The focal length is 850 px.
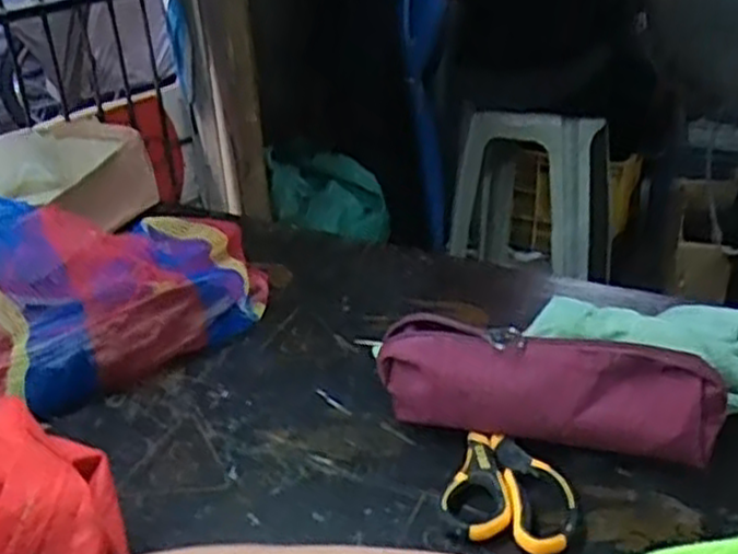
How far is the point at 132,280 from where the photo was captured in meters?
0.693

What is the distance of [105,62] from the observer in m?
2.417

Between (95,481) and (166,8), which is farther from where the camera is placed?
(166,8)

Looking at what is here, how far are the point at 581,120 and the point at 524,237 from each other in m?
0.568

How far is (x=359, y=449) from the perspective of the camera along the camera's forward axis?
1.935 feet

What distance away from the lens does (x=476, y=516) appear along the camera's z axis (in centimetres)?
52.7

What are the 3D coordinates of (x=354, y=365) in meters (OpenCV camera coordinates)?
(-0.011, 0.070, 0.677)

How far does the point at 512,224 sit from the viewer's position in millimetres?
2326

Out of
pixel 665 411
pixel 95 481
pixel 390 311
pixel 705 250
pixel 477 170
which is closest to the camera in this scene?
pixel 95 481

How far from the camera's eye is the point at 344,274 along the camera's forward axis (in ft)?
2.698

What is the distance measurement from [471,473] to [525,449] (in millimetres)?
43

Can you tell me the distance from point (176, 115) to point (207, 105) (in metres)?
0.098

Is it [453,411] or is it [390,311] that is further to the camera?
[390,311]

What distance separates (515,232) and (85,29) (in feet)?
4.301

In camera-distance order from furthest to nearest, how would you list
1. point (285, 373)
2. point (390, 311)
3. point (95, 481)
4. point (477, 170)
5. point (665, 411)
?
point (477, 170)
point (390, 311)
point (285, 373)
point (665, 411)
point (95, 481)

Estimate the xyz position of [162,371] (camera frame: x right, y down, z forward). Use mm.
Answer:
(-168, 77, 685)

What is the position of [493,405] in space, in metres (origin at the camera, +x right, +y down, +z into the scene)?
(0.082, 0.085, 0.560)

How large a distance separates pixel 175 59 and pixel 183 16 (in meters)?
0.117

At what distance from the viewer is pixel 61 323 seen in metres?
0.672

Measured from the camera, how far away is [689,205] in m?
2.106

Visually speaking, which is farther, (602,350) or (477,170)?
(477,170)

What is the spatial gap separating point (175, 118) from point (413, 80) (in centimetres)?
69.9

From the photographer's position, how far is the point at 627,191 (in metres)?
2.086
